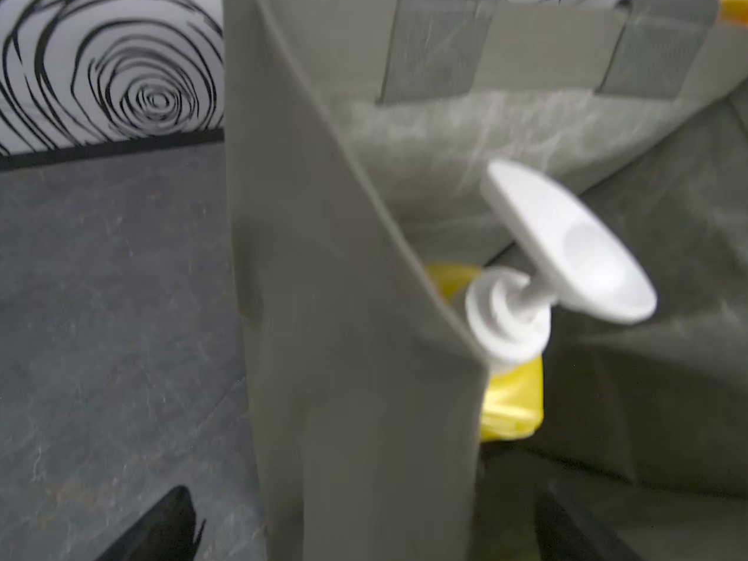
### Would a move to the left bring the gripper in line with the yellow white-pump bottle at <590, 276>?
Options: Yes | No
No

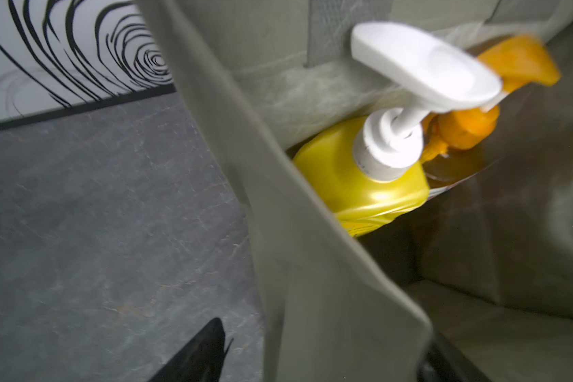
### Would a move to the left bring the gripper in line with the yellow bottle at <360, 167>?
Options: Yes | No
No

